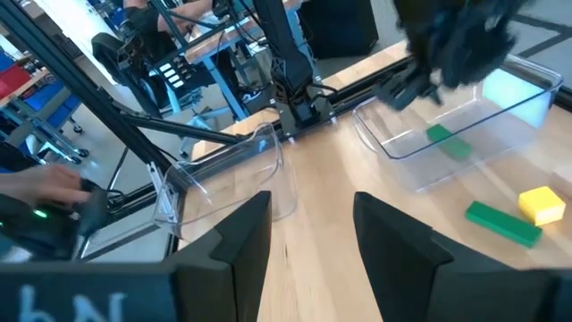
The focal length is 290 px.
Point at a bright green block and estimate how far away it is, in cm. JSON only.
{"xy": [481, 214], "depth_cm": 36.2}
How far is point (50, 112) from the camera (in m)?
3.278
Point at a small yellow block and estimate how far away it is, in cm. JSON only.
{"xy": [541, 205], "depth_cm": 32.7}
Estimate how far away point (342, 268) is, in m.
0.403
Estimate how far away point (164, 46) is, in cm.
177.9
